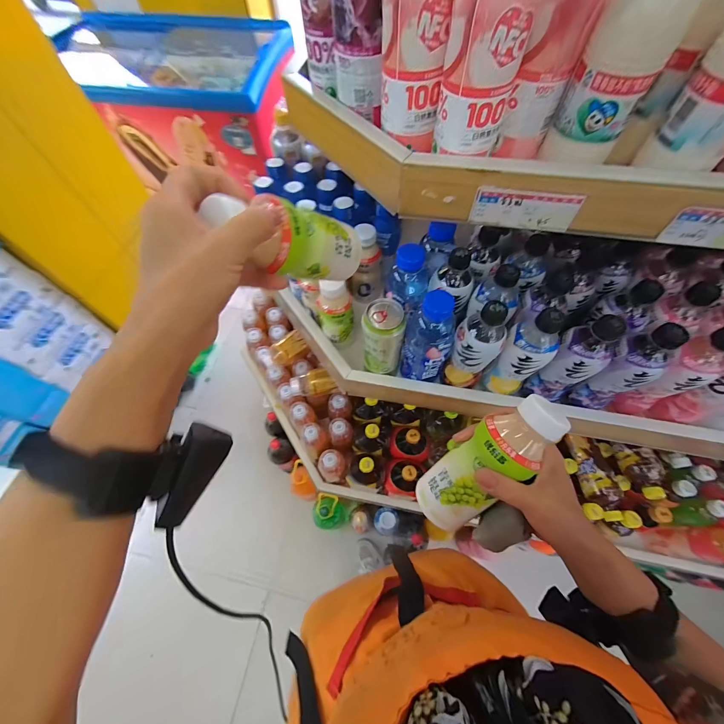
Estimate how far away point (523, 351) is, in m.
0.41
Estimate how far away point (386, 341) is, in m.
0.46
